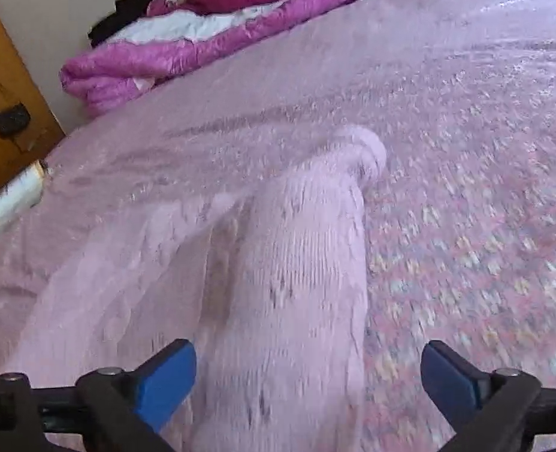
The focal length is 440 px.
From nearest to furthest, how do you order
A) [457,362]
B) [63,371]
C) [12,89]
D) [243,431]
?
[457,362], [243,431], [63,371], [12,89]

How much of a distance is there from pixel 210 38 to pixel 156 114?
39.4cm

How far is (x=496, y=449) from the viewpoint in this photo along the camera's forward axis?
0.060m

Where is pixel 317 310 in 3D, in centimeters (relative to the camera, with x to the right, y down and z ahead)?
(1.6, 3.5, 18.2)

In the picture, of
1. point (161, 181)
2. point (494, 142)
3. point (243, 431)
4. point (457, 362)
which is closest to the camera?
point (457, 362)

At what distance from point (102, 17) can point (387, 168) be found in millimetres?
2362

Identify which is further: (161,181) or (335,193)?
(161,181)

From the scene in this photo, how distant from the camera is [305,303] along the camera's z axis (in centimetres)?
18.4

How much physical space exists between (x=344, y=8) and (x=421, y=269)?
0.974 m

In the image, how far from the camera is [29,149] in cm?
234.4

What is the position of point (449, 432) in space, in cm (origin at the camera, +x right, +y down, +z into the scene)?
(7.2, 8.7, 16.5)

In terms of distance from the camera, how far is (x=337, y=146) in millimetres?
291

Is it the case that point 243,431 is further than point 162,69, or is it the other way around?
point 162,69

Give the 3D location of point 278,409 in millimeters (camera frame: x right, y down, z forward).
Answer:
(0, 68, 156)

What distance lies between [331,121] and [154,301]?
0.280m

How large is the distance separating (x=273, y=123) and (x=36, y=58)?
255.4 centimetres

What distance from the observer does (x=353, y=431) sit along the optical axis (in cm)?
17.9

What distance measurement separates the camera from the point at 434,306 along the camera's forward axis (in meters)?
0.221

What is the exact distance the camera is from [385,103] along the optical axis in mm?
445

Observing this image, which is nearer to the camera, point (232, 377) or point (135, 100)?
point (232, 377)

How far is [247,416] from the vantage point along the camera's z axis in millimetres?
157

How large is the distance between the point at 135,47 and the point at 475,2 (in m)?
0.997

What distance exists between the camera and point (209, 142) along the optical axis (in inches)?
21.91
